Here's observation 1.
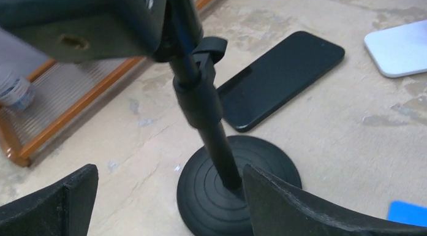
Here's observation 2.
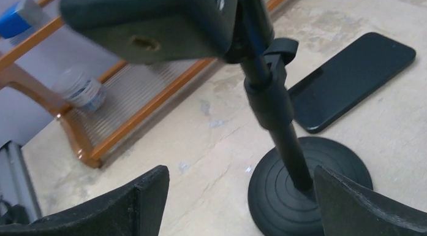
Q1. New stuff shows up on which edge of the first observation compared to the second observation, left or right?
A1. right

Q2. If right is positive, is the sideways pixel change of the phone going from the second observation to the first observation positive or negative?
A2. negative

